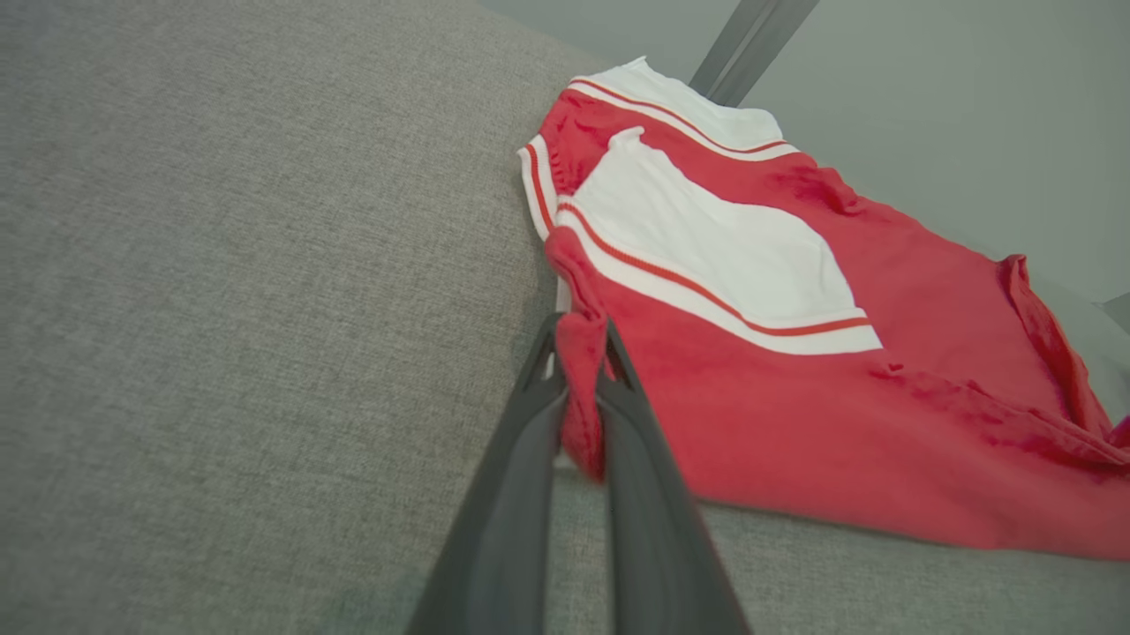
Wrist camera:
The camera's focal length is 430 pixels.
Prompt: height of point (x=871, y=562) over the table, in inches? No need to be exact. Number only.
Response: 0

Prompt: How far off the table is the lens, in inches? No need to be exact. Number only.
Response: 5

